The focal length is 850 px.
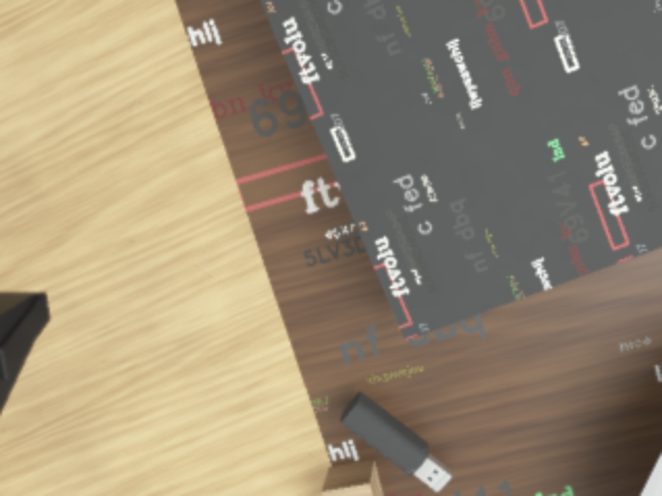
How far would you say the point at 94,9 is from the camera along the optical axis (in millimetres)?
294

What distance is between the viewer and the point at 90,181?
310 mm

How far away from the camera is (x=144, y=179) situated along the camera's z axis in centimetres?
30.7

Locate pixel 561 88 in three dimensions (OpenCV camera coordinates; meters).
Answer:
(0.069, -0.048, 0.250)

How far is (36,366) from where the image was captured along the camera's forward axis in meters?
0.331

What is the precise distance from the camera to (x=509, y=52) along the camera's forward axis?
0.818 ft

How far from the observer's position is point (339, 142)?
0.263 meters

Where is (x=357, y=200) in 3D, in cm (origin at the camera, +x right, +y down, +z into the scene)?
(0.9, -1.5, 26.7)

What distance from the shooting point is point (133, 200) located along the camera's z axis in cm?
31.0

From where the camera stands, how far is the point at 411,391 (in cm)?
31.2
